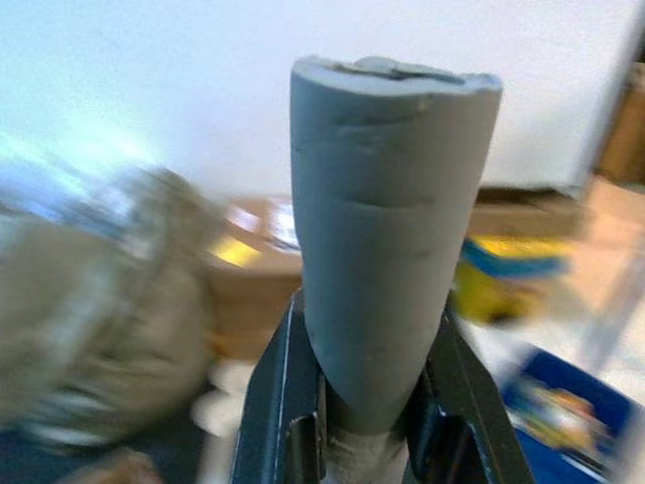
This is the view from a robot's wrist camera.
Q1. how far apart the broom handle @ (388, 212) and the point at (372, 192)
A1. Around 0.4 cm, point to point.

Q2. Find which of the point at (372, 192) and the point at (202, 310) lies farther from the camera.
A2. That would be the point at (202, 310).

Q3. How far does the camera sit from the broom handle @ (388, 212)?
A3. 6.9 cm, roughly.

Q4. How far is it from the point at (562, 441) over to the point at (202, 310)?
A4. 81.6 cm or so.

